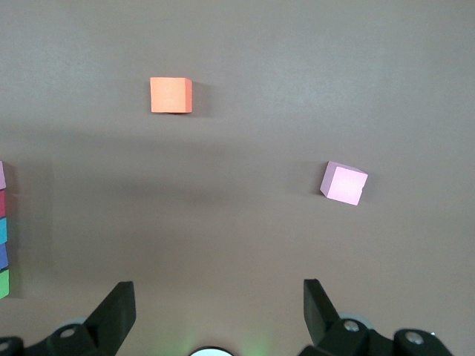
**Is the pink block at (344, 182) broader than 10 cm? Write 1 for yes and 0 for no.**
0

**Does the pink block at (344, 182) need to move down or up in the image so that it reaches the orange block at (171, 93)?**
up

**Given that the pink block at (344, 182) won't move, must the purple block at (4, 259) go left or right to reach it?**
right

